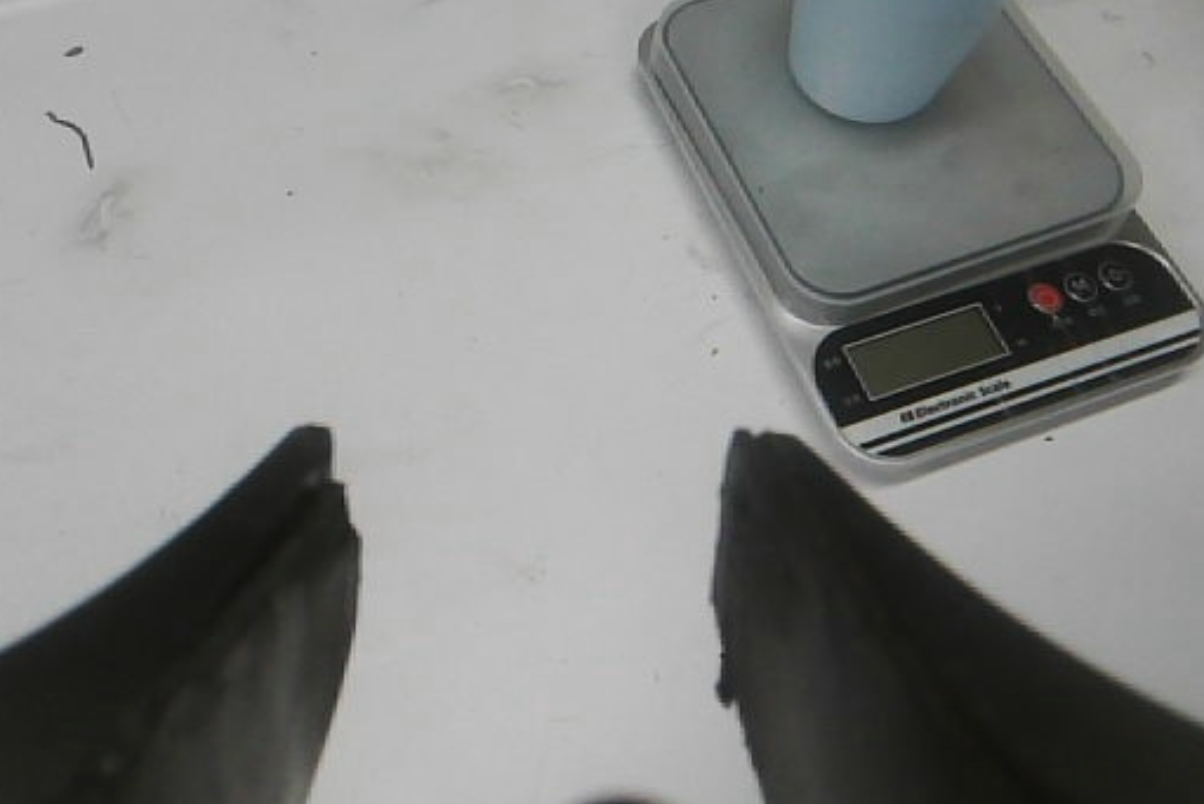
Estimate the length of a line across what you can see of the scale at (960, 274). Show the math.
Actual span ≈ 14.6 cm
Opposite edges: (750, 279), (1087, 104)
Apparent span = √((1087 − 750)² + (279 − 104)²) = 380 px
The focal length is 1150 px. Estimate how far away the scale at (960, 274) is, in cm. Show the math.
Distance = focal length × actual span / apparent span = 1150 × 14.6 / 380 = 44.2 cm
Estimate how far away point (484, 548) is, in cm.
37.8
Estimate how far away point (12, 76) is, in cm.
47.3
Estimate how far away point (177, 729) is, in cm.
7.4
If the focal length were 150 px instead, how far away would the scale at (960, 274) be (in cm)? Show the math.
Distance = focal length × actual span / apparent span = 150 × 14.6 / 380 = 5.8 cm
